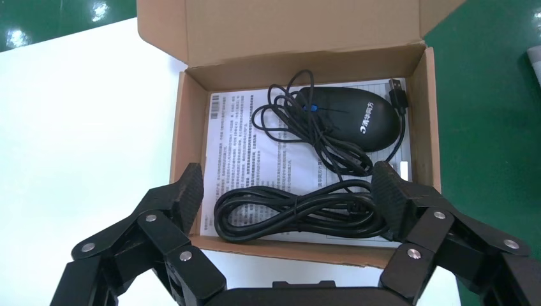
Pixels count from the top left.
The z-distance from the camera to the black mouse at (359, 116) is 257 millimetres.
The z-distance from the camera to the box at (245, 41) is 268 millimetres.
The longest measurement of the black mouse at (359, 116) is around 87 millimetres.
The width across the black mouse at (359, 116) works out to 50 millimetres.
